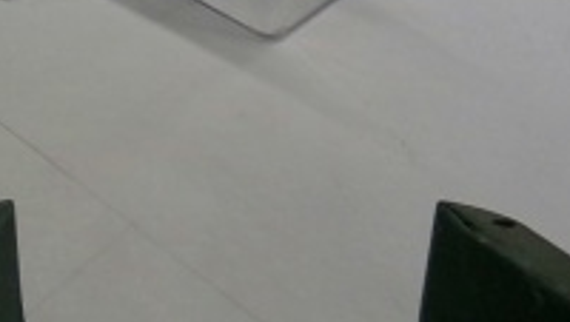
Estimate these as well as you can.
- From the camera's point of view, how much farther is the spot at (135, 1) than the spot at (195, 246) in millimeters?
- It's 78 millimeters farther away.
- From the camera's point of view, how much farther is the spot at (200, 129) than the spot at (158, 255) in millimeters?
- It's 37 millimeters farther away.
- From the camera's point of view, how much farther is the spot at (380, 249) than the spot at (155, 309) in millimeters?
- It's 26 millimeters farther away.
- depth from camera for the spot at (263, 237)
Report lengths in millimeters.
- It's 189 millimeters away.
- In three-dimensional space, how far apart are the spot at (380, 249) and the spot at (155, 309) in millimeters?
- approx 70 millimeters
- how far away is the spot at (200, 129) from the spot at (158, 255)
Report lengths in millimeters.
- About 54 millimeters apart.
